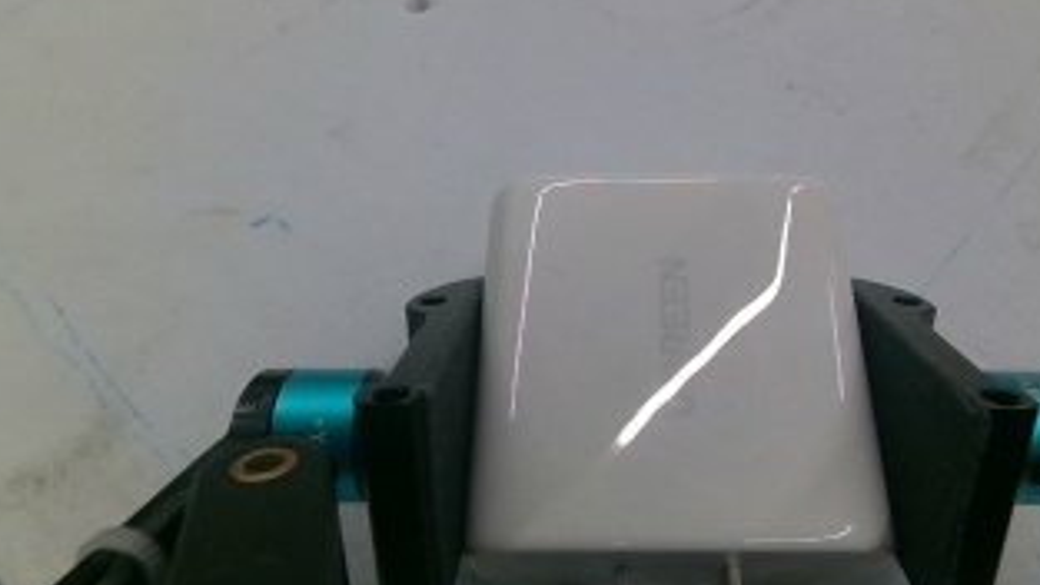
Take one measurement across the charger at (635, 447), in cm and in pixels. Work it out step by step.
True span ≈ 4.4 cm
Opposite edges: (473, 447), (875, 447)
Span in pixels = 875 - 473 = 402 px
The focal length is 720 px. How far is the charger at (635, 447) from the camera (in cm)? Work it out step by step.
Depth = focal length · true span / span in pixels = 720 · 4.4 / 402 = 7.9 cm
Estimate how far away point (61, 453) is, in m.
0.108
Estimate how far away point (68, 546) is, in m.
0.102
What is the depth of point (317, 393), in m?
0.077
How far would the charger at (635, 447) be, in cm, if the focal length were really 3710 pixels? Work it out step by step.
Depth = focal length · true span / span in pixels = 3710 · 4.4 / 402 = 40.6 cm
